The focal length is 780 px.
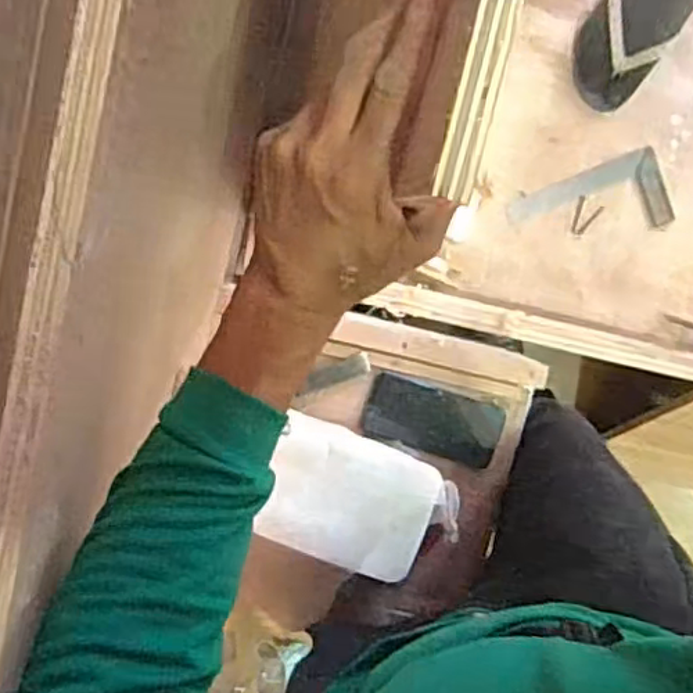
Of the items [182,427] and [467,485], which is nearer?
[182,427]

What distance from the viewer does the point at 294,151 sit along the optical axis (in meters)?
0.380

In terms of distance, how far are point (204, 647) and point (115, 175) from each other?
247 millimetres

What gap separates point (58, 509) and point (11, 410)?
0.082m

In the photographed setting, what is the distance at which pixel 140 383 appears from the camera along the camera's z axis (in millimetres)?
549

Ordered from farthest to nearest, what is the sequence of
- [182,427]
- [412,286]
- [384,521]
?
[412,286] > [384,521] > [182,427]

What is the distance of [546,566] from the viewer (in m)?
0.739

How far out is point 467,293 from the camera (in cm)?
102.1

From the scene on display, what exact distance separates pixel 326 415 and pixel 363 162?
554 millimetres

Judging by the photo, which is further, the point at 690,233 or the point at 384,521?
the point at 690,233

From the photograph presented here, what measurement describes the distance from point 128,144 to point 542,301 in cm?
78.7

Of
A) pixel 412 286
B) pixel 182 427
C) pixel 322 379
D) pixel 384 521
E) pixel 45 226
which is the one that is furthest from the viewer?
pixel 412 286

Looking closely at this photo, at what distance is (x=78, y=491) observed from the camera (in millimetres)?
433

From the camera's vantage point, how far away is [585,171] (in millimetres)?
1029

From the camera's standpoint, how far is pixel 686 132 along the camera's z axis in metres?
1.039

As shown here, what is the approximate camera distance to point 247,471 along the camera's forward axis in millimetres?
421

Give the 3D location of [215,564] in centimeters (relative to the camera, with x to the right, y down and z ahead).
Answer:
(-7.0, 11.7, 41.3)

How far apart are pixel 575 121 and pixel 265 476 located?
30.66 inches

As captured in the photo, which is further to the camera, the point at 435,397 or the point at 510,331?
the point at 510,331

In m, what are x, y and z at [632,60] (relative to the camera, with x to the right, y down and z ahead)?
(0.359, -0.359, 1.000)

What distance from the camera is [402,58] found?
13.86 inches

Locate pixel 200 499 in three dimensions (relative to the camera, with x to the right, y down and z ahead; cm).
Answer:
(-7.8, 8.2, 41.2)

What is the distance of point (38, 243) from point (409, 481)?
54.8 centimetres
